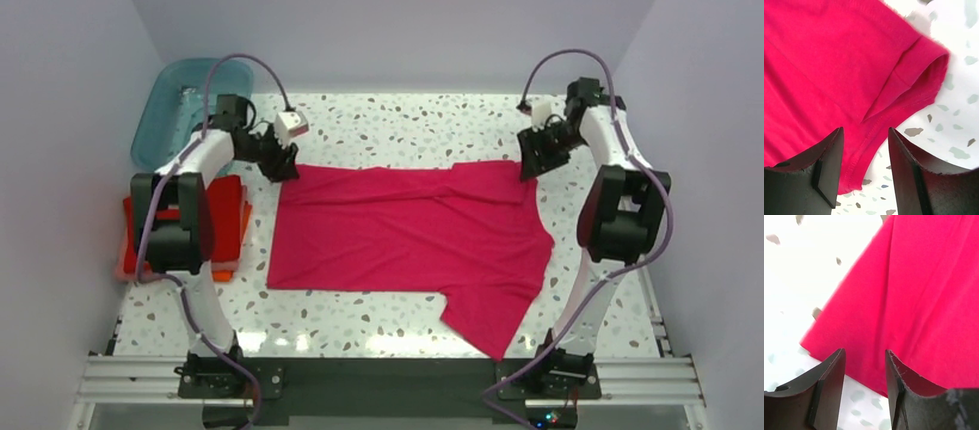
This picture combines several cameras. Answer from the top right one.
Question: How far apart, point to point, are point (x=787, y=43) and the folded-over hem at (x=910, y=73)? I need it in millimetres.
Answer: 137

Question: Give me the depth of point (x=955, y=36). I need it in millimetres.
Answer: 169

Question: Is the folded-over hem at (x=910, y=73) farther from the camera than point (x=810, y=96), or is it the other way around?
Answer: point (x=810, y=96)

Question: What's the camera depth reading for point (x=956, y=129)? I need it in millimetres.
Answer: 207

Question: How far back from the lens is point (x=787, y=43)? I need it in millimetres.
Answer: 192

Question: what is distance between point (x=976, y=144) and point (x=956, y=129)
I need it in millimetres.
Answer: 32

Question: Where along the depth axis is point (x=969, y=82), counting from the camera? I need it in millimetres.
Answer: 183

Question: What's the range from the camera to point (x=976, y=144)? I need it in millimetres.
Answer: 210

